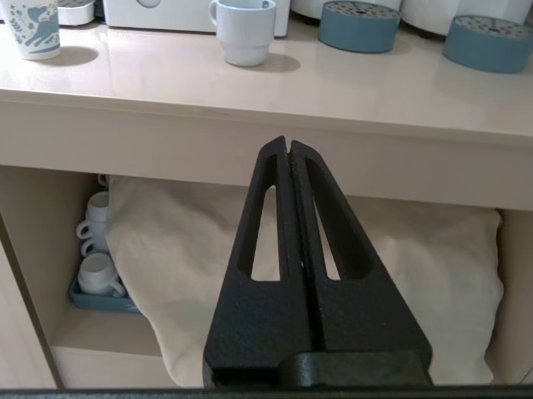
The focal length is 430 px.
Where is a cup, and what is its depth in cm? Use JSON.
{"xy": [243, 15], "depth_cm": 50.5}
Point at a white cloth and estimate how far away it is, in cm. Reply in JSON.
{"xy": [175, 218], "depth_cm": 75.3}
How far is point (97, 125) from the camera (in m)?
0.47
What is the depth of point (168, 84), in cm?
48.8
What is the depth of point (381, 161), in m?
0.48
